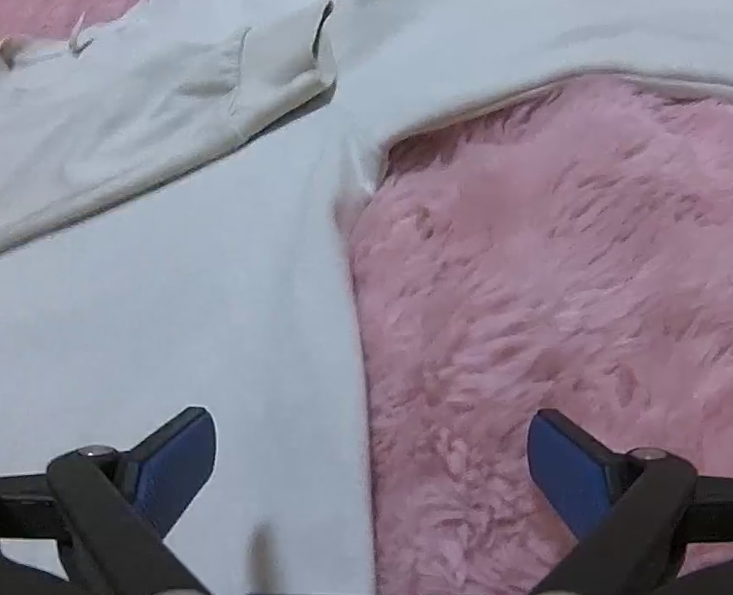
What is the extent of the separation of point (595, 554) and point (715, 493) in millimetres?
29

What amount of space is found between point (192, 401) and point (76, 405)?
0.06 metres

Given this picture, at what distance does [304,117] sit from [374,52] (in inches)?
2.12

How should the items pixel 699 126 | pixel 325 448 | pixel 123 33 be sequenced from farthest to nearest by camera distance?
pixel 123 33 → pixel 699 126 → pixel 325 448

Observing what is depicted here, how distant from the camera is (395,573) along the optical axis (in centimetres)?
16.1

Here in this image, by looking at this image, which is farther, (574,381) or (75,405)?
(75,405)

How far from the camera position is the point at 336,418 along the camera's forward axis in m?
0.19

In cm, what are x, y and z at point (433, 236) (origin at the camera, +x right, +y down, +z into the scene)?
(2.4, -2.2, 22.7)

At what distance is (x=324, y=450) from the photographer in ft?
0.61

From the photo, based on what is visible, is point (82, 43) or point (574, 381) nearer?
point (574, 381)

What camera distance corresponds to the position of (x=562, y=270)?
0.661 ft

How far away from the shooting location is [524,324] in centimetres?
19.2

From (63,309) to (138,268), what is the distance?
44mm

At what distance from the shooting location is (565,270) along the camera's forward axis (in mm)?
201

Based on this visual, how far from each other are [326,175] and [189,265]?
0.229 feet

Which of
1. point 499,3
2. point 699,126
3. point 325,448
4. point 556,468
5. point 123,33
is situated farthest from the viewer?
point 123,33

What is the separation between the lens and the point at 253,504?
0.19m

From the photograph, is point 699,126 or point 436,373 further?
point 699,126

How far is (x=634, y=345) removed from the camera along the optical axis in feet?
0.59

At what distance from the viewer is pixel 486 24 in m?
0.31

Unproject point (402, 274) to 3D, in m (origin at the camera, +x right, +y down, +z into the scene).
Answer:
(0.012, -0.008, 0.220)

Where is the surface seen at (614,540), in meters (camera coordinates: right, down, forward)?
(0.031, 0.030, 0.072)

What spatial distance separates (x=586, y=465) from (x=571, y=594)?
46 mm
